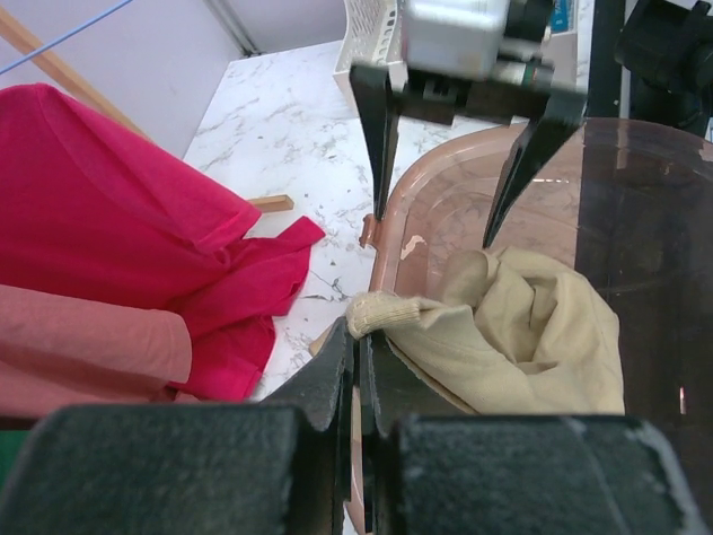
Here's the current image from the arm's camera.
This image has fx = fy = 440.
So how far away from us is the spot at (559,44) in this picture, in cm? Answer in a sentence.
From where the picture was taken, the spot at (559,44) is about 52.0 centimeters away.
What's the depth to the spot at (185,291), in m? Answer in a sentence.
The camera is separated from the spot at (185,291) by 0.579 meters.
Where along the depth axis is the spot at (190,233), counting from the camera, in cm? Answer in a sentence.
From the viewpoint of this photo, the spot at (190,233) is 44.0 centimeters away.
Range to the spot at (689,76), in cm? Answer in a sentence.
The camera sees the spot at (689,76) at a depth of 40.6 centimeters.
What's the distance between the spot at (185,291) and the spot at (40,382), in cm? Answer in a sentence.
The direct distance between the spot at (185,291) and the spot at (40,382) works out to 24.7 centimeters.
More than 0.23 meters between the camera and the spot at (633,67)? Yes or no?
yes
